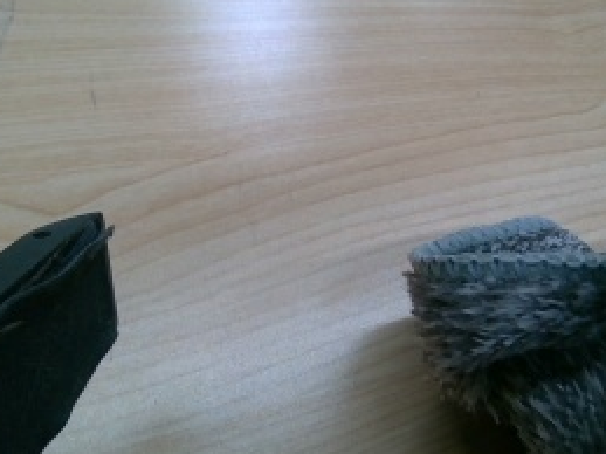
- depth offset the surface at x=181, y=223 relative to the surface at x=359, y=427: 1.1 in.
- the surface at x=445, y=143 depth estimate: 7.7 in.
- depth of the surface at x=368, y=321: 5.9 in.
